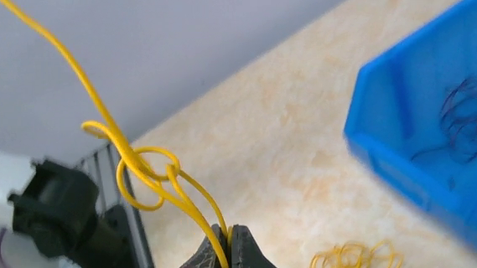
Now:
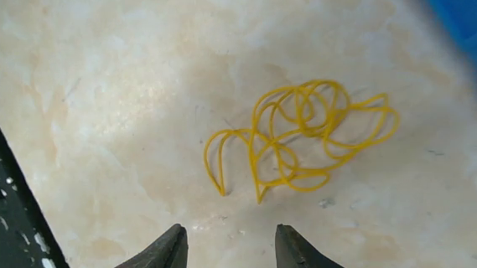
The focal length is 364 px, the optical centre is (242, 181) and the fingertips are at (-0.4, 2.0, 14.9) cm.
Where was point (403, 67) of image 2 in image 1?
[403, 233]
